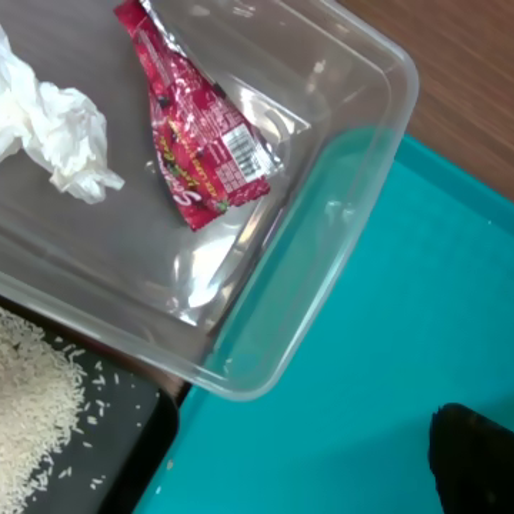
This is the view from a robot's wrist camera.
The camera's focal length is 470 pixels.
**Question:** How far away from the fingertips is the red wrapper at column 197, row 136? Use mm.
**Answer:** about 214 mm

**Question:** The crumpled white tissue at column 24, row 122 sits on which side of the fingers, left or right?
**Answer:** left

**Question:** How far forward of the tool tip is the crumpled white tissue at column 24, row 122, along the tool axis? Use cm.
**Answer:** about 18.2 cm

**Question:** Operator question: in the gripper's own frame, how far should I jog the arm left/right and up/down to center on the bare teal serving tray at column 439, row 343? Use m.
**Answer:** right by 0.172 m, down by 0.138 m

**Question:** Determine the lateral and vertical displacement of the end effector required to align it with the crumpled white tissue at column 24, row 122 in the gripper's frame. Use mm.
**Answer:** left by 99 mm, up by 29 mm

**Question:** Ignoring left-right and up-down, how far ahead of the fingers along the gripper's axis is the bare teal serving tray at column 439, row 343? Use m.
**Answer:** about 0.214 m

